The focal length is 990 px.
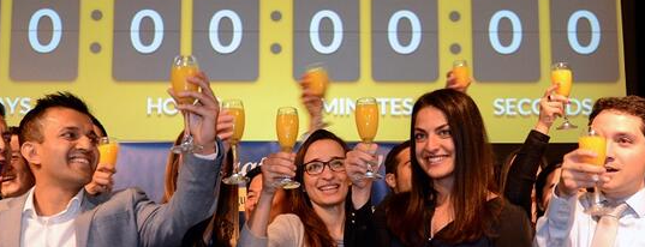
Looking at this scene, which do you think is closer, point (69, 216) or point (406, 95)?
point (69, 216)

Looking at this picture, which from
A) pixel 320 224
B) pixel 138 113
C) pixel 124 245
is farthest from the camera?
pixel 138 113

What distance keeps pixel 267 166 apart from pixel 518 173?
0.80m

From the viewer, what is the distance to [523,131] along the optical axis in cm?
622

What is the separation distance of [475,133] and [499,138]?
338 cm

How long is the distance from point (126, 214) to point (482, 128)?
1050 millimetres

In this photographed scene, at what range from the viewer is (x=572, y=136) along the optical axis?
20.5ft

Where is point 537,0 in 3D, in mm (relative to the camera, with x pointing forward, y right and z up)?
(6341, 1359, 777)

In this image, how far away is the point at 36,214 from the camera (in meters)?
2.76

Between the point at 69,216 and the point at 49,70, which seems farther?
the point at 49,70

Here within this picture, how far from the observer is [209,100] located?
101 inches

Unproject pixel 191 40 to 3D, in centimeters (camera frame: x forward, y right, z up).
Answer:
(624, -82, 52)

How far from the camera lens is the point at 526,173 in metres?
3.01

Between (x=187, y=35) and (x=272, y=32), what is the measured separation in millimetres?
528

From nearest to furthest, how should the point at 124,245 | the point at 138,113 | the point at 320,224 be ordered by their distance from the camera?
the point at 124,245 < the point at 320,224 < the point at 138,113

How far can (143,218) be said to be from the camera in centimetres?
273

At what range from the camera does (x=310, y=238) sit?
330cm

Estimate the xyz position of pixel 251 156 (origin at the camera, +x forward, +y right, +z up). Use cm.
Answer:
(616, -44, -21)

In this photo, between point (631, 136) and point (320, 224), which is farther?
point (320, 224)

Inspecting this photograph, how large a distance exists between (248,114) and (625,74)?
2.38 m

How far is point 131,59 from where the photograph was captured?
6.22 meters

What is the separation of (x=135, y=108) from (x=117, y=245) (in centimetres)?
356

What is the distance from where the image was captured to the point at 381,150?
20.2 ft
